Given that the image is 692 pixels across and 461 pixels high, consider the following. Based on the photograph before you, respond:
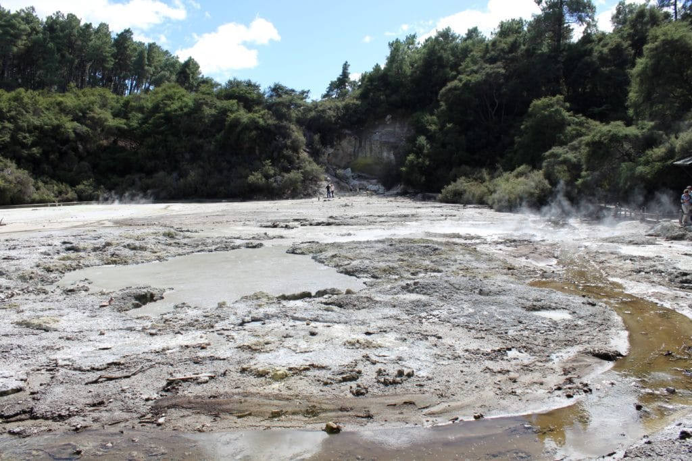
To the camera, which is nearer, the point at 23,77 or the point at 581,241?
the point at 581,241

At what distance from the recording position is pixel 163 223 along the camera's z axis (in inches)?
894

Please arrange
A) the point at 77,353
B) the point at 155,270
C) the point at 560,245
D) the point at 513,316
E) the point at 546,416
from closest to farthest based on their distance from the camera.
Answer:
the point at 546,416, the point at 77,353, the point at 513,316, the point at 155,270, the point at 560,245

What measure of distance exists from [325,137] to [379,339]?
4738 cm

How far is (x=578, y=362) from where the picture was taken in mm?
6234

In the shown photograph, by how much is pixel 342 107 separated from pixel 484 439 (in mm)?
50197

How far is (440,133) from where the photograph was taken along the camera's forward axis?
1709 inches

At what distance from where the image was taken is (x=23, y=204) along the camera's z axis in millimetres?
33562

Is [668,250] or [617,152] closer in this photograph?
[668,250]

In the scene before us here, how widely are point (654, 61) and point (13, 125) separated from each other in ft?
135

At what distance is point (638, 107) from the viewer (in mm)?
26297

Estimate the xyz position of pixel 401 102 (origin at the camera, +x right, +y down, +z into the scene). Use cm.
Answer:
(558, -1300, 5159)

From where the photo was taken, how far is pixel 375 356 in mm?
6297

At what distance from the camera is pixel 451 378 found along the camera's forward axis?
5742 millimetres

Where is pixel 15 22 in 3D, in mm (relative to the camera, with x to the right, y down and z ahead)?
(-35631, -22466, 55000)

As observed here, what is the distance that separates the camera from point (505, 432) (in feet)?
15.3

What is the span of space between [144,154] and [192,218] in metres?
20.6

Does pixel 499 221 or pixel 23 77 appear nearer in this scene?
pixel 499 221

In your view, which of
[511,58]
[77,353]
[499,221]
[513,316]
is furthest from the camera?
[511,58]

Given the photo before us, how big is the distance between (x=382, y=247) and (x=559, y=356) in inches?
322

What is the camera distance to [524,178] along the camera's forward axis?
29.9 metres

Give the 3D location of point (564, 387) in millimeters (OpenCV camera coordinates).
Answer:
(2376, 1712, 5539)

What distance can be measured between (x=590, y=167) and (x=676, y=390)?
21235 mm
